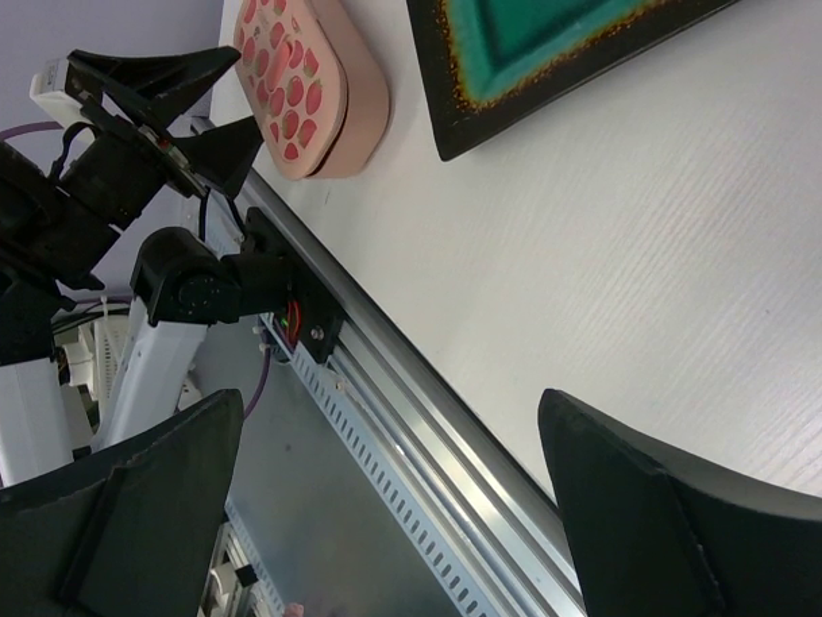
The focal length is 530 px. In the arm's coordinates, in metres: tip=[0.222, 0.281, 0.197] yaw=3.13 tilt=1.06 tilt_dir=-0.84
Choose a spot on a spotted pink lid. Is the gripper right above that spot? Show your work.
Spotted pink lid: at (292, 77)
Where the gripper would land: (676, 327)
Error right in the picture ≈ -0.276 m
Error up in the picture ≈ 0.171 m
Picture right, in the arm's axes = (cos(yaw), sin(yaw)) = (cos(3.13), sin(3.13)) = (-1.000, 0.012)
Picture up, in the arm's axes = (-sin(yaw), cos(yaw)) = (-0.012, -1.000)
Move = error right × picture right + error up × picture up = -0.276 × (-1.000, 0.012) + 0.171 × (-0.012, -1.000) = (0.274, -0.174) m
New position = tip + move = (0.222, 0.281) + (0.274, -0.174) = (0.496, 0.107) m
Length of the move = √(0.274² + (-0.174)²) = 0.325 m
Lined up (within 0.02 m)? 0.325 ≥ 0.02, so no
